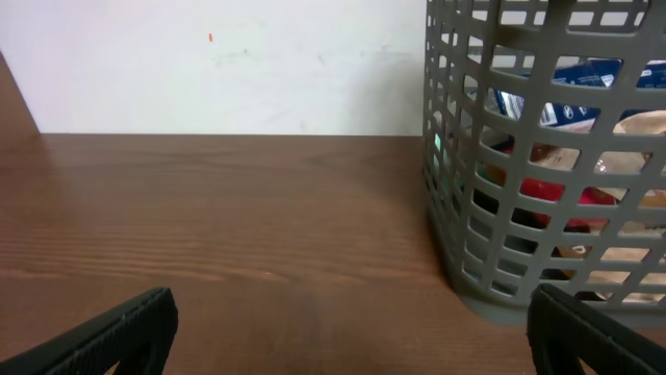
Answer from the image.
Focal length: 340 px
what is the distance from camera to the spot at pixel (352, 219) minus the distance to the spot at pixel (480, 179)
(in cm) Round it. 19
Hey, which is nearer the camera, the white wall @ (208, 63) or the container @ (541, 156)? container
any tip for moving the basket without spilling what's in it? keep it upright and level
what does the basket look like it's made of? molded plastic
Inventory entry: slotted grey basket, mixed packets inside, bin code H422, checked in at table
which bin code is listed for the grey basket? H422
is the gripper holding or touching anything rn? No, the jaws are open with nothing between them.
